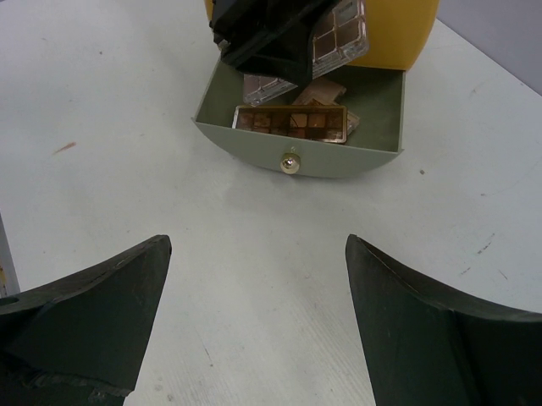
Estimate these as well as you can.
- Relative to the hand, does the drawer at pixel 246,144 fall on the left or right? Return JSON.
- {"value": "left"}
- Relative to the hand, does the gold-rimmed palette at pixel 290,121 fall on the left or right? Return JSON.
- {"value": "right"}
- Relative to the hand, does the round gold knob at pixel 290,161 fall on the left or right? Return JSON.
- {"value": "right"}
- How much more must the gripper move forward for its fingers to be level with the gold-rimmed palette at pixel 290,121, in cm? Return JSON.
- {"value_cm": 23.4}
